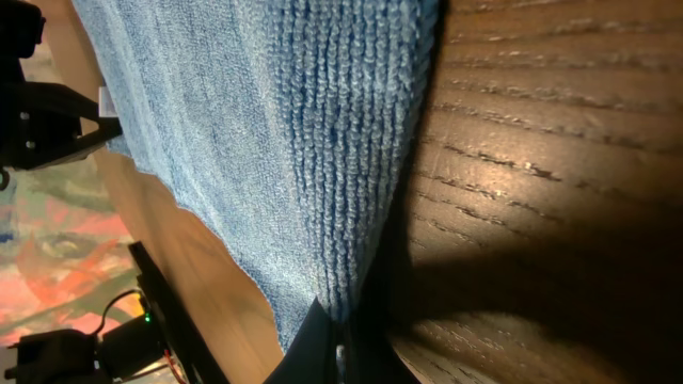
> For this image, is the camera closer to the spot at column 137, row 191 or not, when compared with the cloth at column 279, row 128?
No.
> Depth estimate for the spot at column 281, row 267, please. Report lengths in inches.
Roughly 4.6 in.
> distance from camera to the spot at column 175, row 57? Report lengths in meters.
0.130 m, roughly.
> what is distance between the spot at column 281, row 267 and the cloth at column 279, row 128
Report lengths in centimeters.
About 5.3 cm, straight-line.
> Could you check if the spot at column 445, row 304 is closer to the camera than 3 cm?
No.
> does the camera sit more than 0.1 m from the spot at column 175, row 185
Yes.
